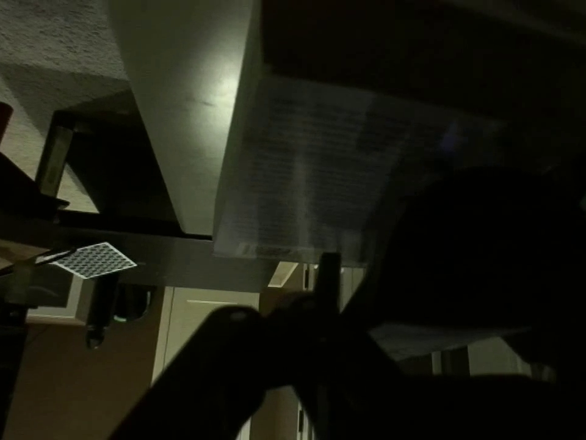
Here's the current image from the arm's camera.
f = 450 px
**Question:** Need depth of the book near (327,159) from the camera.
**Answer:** 14.2 cm

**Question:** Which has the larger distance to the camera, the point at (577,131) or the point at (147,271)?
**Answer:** the point at (147,271)

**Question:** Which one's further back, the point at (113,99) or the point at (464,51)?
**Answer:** the point at (113,99)

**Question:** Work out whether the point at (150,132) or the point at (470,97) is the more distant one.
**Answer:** the point at (150,132)

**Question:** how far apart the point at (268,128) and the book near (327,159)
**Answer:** 2.4 cm

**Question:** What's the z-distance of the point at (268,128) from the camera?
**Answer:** 12.7 cm

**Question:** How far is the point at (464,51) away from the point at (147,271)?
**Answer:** 188.5 cm

